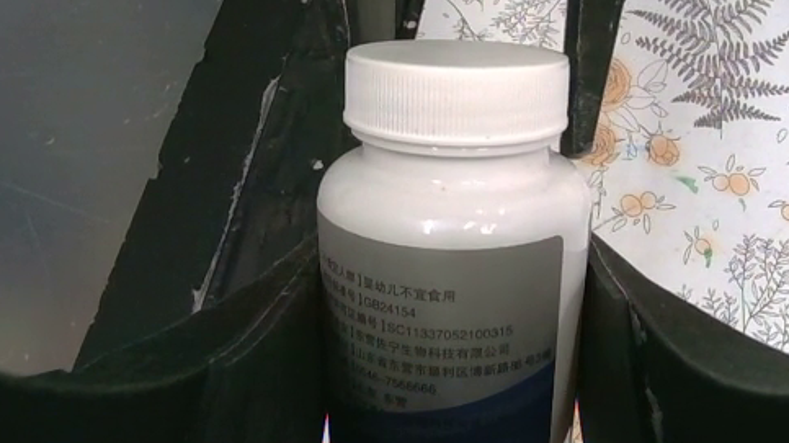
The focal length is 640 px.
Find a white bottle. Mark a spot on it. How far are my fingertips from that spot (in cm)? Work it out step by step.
Where the fingertips would meet: at (456, 243), depth ≈ 14.9 cm
White bottle: at (446, 317), depth ≈ 10.0 cm
Ahead = object depth - fingertip depth = 10.0 - 14.9 = -4.9 cm
Right of the fingertips ≈ -0.1 cm
Down from the fingertips ≈ 0.5 cm
Total distance = √(ahead² + right² + down²) = √((-4.9)² + (-0.1)² + 0.5²) = 4.9 cm
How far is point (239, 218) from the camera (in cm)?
35.6
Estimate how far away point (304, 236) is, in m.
0.352
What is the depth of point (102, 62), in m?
0.405
